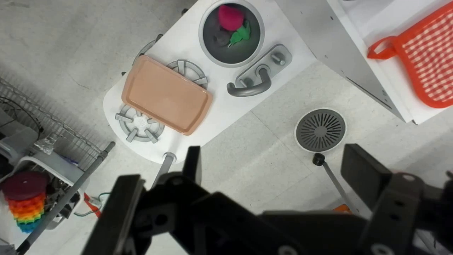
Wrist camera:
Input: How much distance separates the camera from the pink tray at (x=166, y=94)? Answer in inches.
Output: around 27.1 inches
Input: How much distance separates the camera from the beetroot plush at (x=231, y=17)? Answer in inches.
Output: around 24.4 inches
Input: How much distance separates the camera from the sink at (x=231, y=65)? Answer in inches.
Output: around 26.3 inches
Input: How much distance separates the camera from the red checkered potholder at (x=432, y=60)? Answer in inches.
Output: around 10.8 inches
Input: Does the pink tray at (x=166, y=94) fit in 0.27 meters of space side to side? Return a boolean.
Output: true
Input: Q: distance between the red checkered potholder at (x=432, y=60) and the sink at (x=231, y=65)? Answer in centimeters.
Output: around 45.1 centimeters
